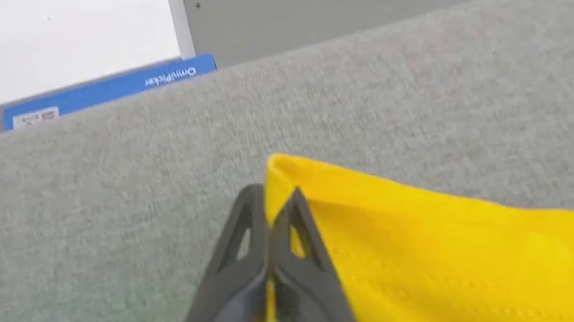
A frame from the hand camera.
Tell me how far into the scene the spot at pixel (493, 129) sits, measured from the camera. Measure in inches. 5.6 inches.
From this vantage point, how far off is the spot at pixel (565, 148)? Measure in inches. 5.4 inches.
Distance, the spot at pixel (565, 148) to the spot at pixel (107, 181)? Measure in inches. 5.3 inches.
